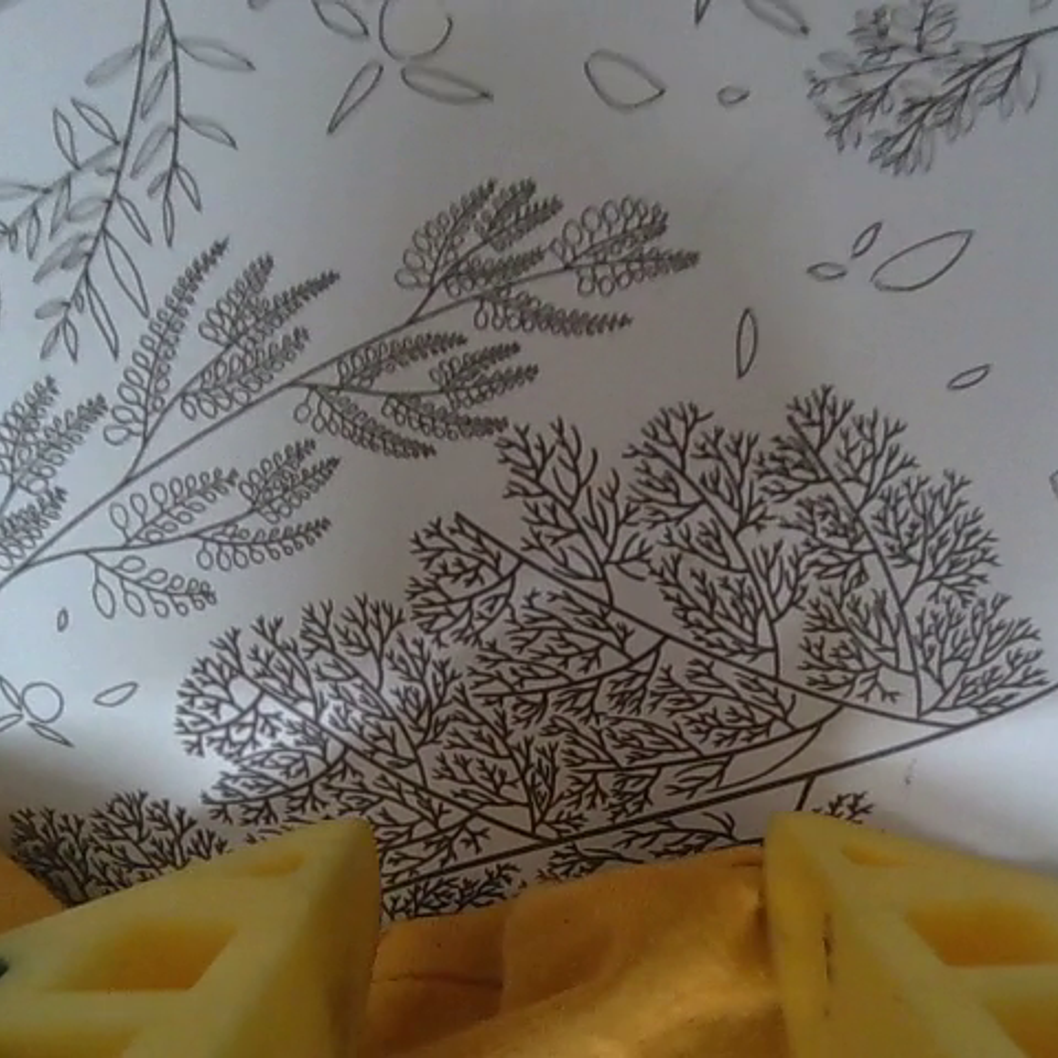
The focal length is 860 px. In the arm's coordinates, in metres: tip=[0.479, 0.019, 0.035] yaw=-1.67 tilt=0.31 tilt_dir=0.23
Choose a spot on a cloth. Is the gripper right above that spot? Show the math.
Cloth: pixel (631, 959)
Spot straight below the gripper: (584, 786)
Error right in the picture ≈ 0.006 m
Error up in the picture ≈ -0.010 m
Picture right, in the arm's axes = (cos(yaw), sin(yaw)) = (cos(-1.67), sin(-1.67)) = (-0.099, -0.995)
Picture up, in the arm's axes = (-sin(yaw), cos(yaw)) = (0.995, -0.099)
Move = error right × picture right + error up × picture up = 0.006 × (-0.099, -0.995) + (-0.010) × (0.995, -0.099) = (-0.011, -0.005) m
Target = tip + move = (0.479, 0.019) + (-0.011, -0.005) = (0.468, 0.014) m
Distance to move = √((-0.011)² + (-0.005)²) = 0.012 m
Lined up (within 0.02 m)? 0.012 < 0.02, so yes
